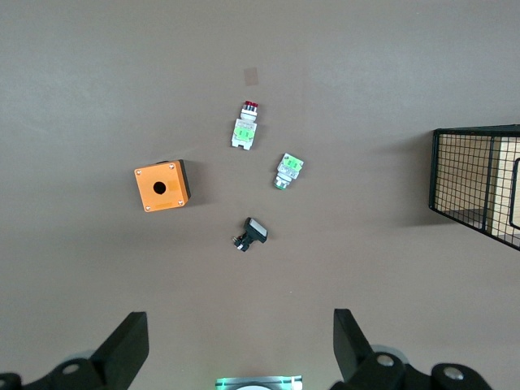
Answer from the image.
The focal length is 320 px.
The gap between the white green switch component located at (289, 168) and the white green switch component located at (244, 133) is 2.3 in.
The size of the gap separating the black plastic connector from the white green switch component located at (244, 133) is 5.1 in.
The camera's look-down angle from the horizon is 77°.
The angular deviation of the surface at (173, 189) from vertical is 88°.
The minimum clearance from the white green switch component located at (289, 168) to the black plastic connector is 3.0 in.
